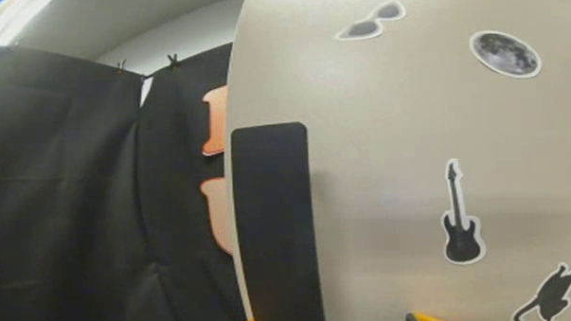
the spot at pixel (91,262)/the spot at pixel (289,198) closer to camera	the spot at pixel (289,198)
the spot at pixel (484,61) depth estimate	14 cm
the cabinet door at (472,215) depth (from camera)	13 cm
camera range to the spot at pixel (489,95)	13 cm
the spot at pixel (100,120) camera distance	81 cm
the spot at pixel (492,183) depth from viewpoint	13 cm
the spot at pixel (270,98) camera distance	17 cm
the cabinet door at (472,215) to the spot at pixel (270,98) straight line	13 cm
